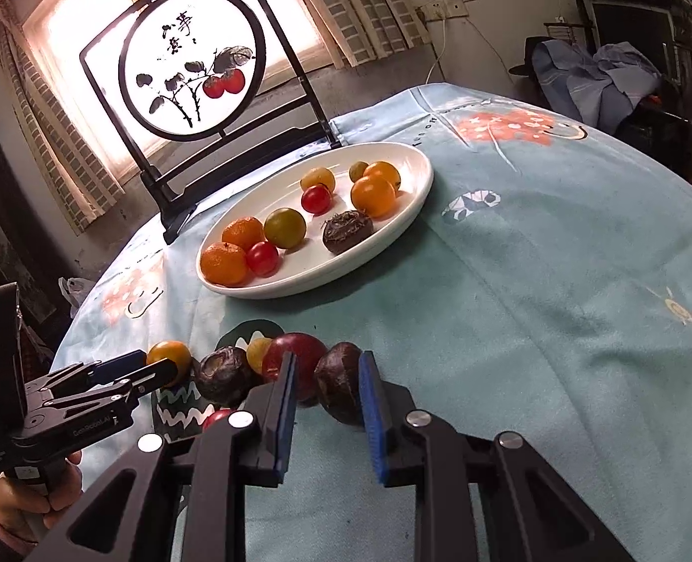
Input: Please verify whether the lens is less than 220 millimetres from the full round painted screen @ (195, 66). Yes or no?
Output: no
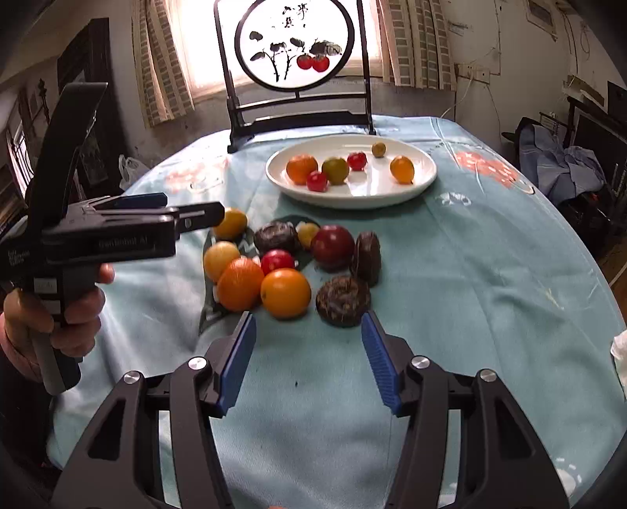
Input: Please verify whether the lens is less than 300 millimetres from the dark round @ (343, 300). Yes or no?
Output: yes
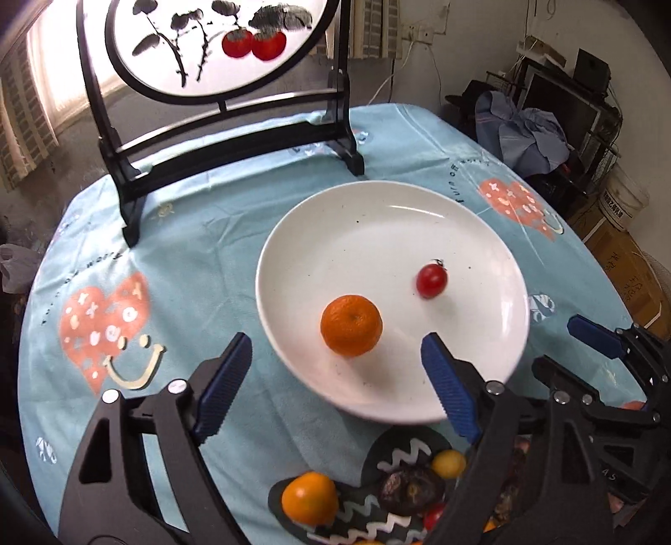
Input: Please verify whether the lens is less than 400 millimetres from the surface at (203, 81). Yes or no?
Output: yes
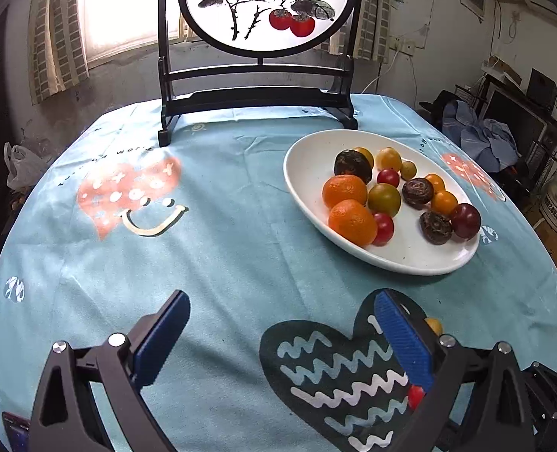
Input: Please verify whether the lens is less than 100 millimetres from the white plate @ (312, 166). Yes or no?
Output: no
